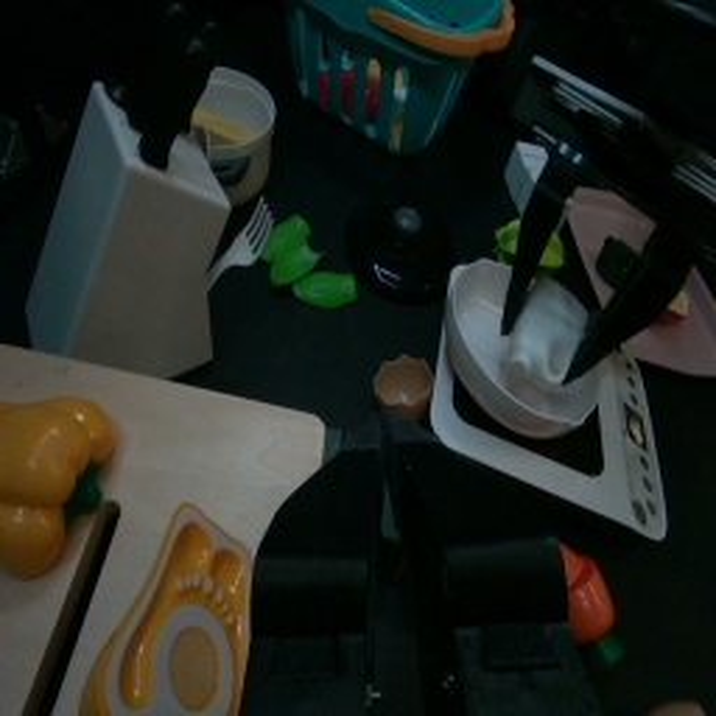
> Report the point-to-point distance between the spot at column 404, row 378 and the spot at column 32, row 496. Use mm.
239
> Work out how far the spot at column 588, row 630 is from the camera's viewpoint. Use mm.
259
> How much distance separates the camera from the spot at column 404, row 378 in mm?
336
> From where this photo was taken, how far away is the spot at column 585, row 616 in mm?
259
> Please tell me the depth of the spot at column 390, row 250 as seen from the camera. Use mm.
408
